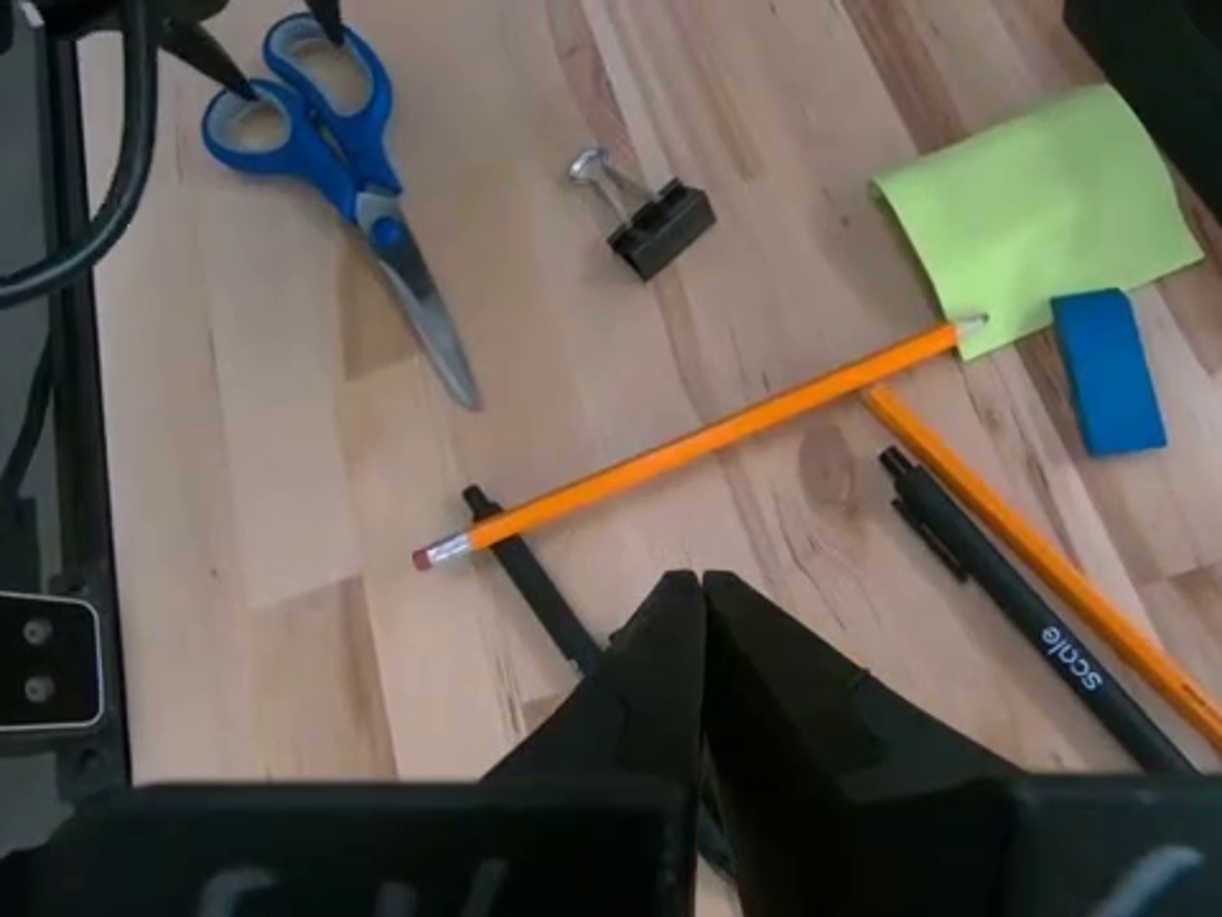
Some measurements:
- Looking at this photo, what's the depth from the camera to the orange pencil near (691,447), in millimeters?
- 251 millimeters
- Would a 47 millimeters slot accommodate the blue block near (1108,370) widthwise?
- yes
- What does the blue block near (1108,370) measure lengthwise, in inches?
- 2 inches
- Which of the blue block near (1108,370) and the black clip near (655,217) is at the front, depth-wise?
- the blue block
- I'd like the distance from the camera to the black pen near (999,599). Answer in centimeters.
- 23 centimeters
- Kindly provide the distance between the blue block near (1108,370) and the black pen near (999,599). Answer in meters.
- 0.07 meters
